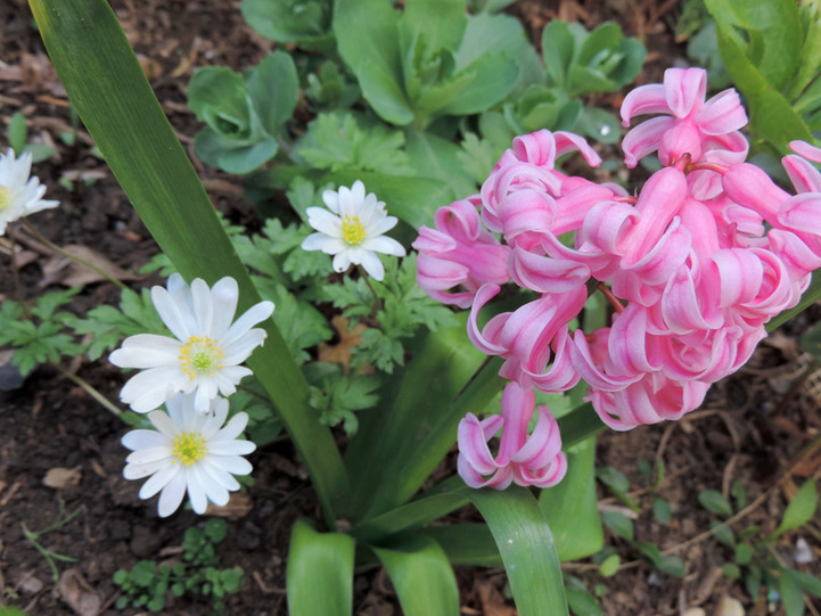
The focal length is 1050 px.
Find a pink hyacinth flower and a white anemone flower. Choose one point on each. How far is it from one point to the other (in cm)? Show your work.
Pink hyacinth flower: at (683, 121), depth ≈ 24.8 cm
White anemone flower: at (191, 345), depth ≈ 26.0 cm
Gap across the image ≈ 13.0 cm
Depth gap = 26.0 − 24.8 = 1.2 cm
Total distance = √(gap across the image² + depth gap²) = √(13.0² + 1.2²) = 13.1 cm
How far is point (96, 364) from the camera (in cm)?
37.9
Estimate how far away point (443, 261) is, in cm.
26.5
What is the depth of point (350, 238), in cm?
29.3
